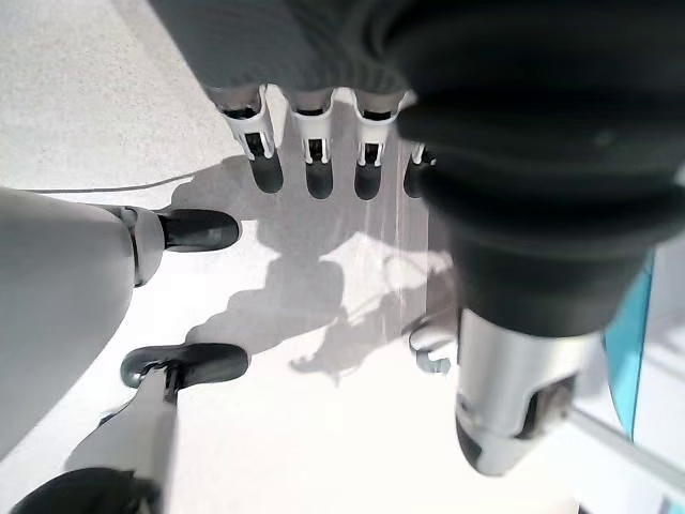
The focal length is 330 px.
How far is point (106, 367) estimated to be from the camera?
1.928 feet

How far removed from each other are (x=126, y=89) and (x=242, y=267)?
33.2 centimetres

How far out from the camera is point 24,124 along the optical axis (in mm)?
503

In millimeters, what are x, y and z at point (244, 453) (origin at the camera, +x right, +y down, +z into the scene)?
(-191, 342, 672)

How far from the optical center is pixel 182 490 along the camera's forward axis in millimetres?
654

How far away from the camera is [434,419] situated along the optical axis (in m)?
0.77

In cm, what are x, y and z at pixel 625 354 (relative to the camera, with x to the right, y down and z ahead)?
(29.9, 7.4, 35.1)

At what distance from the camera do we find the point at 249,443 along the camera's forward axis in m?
0.67

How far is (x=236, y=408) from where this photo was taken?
65.3 centimetres

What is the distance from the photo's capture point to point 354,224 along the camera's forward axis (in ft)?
2.15

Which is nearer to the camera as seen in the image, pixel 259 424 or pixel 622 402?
pixel 622 402

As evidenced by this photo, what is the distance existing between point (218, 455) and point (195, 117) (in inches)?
24.75

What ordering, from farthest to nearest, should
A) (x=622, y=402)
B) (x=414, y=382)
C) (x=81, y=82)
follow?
1. (x=414, y=382)
2. (x=81, y=82)
3. (x=622, y=402)

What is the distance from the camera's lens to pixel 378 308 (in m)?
0.69

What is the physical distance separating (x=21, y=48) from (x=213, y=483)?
2.615ft

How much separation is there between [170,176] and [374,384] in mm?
564

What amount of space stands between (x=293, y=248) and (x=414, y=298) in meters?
0.28

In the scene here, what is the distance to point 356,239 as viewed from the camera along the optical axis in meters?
0.66

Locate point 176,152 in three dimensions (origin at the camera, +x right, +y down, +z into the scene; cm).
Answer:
(-27.7, -22.3, 56.7)

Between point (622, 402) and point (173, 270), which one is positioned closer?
point (622, 402)

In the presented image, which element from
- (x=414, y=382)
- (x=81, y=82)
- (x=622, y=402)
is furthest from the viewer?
(x=414, y=382)

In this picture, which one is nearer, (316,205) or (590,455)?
(590,455)

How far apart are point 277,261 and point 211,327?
6.83 inches
